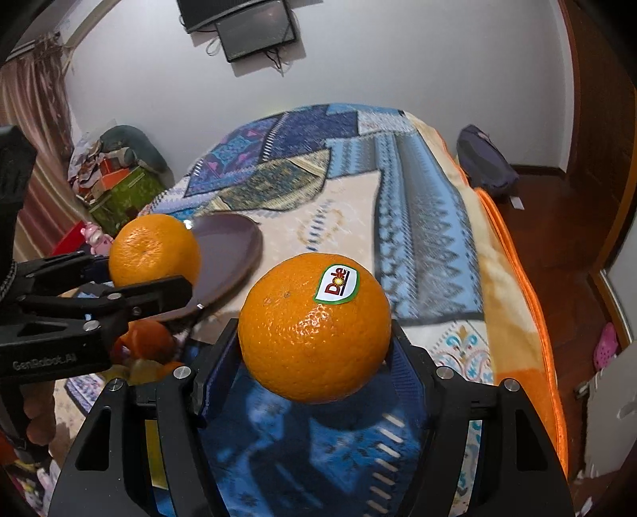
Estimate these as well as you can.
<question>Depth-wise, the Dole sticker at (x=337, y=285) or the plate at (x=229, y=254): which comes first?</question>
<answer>The Dole sticker.</answer>
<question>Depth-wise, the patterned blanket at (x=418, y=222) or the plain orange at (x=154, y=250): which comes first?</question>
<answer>The plain orange.</answer>
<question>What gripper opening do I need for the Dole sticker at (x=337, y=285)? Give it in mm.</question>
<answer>Approximately 14 millimetres.</answer>
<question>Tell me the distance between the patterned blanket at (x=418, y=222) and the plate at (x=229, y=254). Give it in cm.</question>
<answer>Approximately 21.0 centimetres.</answer>
